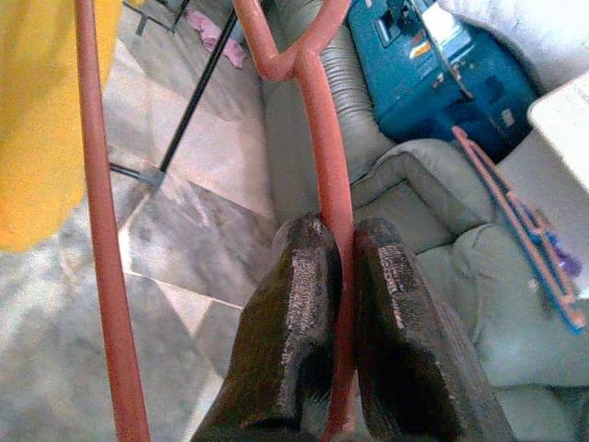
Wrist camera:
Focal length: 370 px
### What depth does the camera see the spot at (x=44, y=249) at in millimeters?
696 mm

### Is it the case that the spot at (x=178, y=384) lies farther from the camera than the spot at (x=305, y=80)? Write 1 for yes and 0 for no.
1

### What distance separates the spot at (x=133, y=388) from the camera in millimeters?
102 mm

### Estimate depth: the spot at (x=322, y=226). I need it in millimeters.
85 mm

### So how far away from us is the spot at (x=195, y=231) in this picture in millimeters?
921 mm

